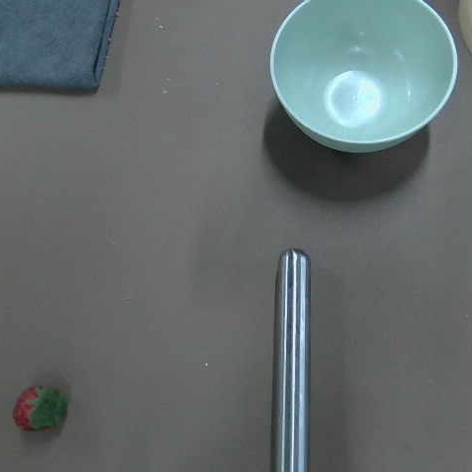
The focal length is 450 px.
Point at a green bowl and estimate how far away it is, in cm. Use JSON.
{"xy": [363, 69], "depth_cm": 37.9}
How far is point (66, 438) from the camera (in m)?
0.331
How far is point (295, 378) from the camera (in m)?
0.313
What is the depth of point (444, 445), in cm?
31.1
